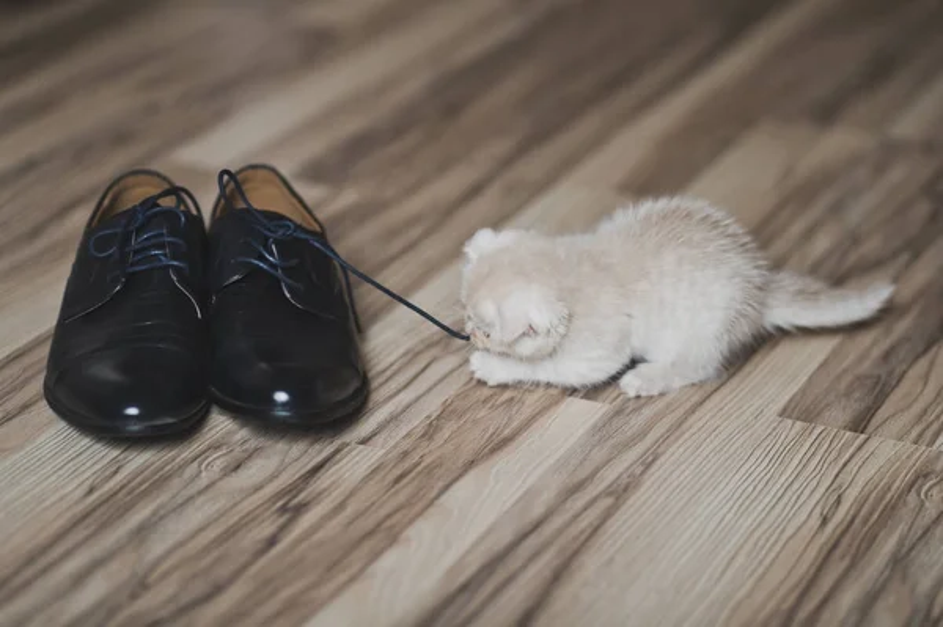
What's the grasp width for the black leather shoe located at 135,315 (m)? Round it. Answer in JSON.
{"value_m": 0.10}
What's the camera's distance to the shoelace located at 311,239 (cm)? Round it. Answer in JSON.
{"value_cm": 135}
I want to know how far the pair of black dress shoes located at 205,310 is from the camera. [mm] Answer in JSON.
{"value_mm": 1332}
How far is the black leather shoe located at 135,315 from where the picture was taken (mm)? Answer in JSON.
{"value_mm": 1287}
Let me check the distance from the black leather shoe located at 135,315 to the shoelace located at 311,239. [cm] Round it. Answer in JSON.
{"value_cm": 14}
